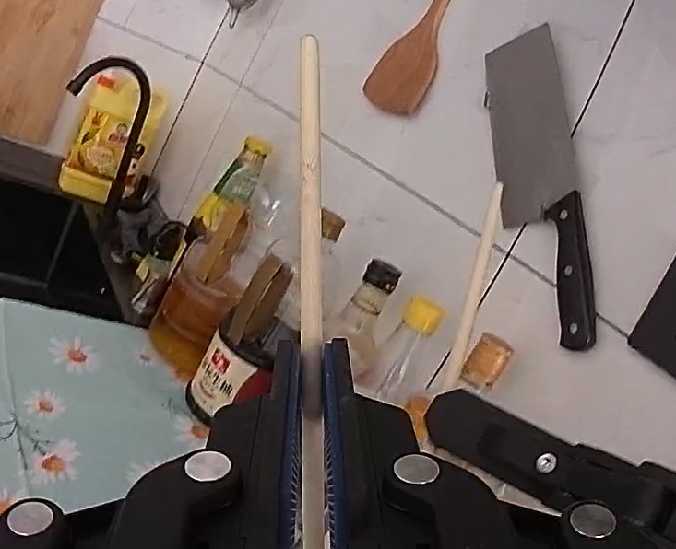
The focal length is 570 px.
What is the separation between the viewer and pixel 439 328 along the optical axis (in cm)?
51.5

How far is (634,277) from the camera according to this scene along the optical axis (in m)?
0.392

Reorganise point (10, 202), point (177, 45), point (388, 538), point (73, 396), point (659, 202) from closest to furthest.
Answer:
point (388, 538), point (659, 202), point (73, 396), point (10, 202), point (177, 45)

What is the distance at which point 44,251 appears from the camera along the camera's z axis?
0.966 m

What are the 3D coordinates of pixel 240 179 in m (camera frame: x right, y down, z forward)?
(-0.124, -0.121, 0.712)

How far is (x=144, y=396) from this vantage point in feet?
1.875

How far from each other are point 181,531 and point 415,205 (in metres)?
0.522

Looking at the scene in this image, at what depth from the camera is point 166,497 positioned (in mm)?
74

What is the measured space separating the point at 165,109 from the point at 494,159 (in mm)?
712

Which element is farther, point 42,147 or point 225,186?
point 42,147

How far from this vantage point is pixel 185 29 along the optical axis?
0.988m

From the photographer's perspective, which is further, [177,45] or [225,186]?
[177,45]

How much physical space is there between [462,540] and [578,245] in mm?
388

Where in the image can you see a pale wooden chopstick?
[310, 189]

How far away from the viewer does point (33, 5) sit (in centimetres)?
79.6

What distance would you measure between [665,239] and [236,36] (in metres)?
0.828

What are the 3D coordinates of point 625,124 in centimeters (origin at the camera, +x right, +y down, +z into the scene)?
(23.7, -11.7, 41.3)

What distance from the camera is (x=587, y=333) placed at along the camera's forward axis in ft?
1.311
